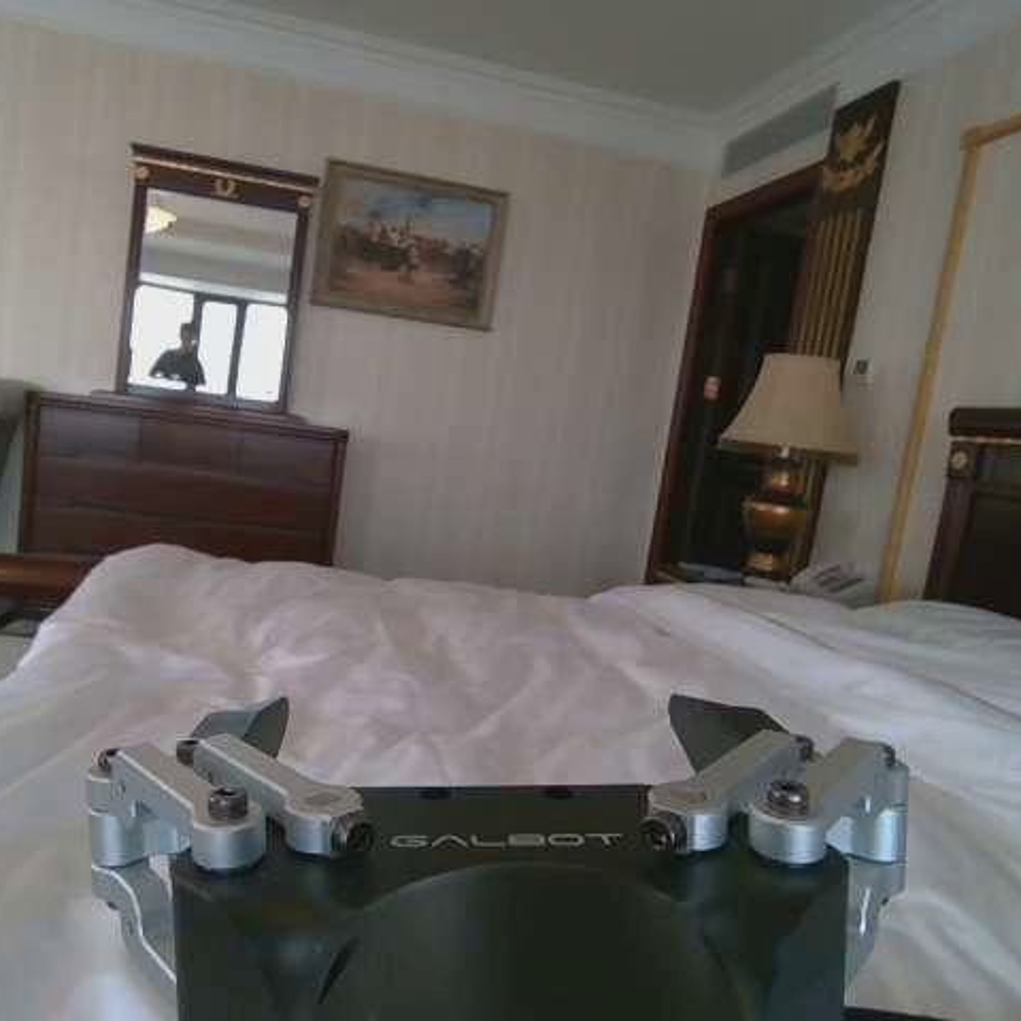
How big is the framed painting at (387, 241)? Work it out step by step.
True size ≈ 78.0 cm
Endpoints: (320, 231), (499, 259)
Size in the image = √((499 − 320)² + (259 − 231)²) = 181 px
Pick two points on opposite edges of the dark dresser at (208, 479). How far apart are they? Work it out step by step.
True size ≈ 112.9 cm
Endpoints: (23, 470), (340, 487)
Size in the image = √((340 − 23)² + (487 − 470)²) = 317 px
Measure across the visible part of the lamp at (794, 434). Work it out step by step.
True size ≈ 58.6 cm
Endpoints: (744, 526), (836, 361)
Size in the image = √((836 − 744)² + (526 − 361)²) = 189 px
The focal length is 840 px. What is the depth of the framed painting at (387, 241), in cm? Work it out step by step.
Distance = focal length × true size / size in the image = 840 × 78.0 / 181 = 362.0 cm
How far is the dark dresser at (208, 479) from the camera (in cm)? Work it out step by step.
Distance = focal length × true size / size in the image = 840 × 112.9 / 317 = 299.2 cm
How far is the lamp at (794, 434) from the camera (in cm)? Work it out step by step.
Distance = focal length × true size / size in the image = 840 × 58.6 / 189 = 260.4 cm
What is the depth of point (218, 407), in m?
3.193
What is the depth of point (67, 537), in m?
3.030
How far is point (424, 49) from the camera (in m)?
3.413
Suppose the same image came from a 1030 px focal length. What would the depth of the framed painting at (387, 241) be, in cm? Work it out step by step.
Distance = focal length × true size / size in the image = 1030 × 78.0 / 181 = 443.9 cm
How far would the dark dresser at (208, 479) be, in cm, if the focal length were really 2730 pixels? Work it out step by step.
Distance = focal length × true size / size in the image = 2730 × 112.9 / 317 = 972.3 cm
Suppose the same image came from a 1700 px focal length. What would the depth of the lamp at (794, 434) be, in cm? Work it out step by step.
Distance = focal length × true size / size in the image = 1700 × 58.6 / 189 = 527.1 cm
